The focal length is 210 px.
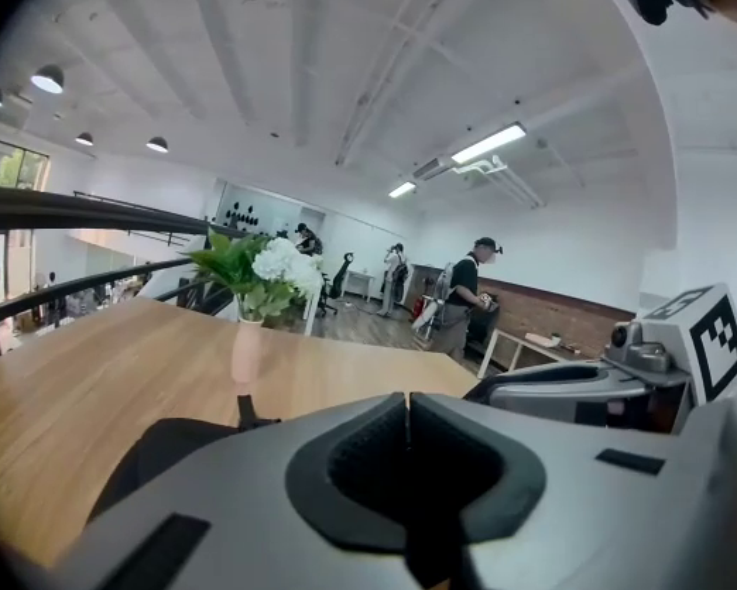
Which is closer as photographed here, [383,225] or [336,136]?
[336,136]

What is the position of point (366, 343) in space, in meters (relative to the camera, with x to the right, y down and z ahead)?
(-0.036, 0.645, 2.794)

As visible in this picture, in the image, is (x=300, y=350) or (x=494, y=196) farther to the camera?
(x=494, y=196)

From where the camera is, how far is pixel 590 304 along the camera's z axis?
1.761m

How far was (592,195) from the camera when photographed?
1763 mm

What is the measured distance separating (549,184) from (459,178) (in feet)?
5.361

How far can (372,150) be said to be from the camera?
4138 millimetres

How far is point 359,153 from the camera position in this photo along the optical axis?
445.4cm

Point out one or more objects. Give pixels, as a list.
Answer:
- bag (164, 446)

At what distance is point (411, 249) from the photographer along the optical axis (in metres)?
5.929

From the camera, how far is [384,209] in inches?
220.20

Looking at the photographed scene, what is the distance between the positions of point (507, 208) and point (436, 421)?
167.84 inches

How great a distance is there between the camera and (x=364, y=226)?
5571 millimetres

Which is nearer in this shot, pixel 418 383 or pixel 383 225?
pixel 418 383

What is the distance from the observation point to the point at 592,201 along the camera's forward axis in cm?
176.9

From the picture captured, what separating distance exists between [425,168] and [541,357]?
135.46 inches

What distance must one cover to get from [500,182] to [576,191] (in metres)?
1.173

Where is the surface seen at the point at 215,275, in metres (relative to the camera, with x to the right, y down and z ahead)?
(-0.254, -0.030, 0.323)
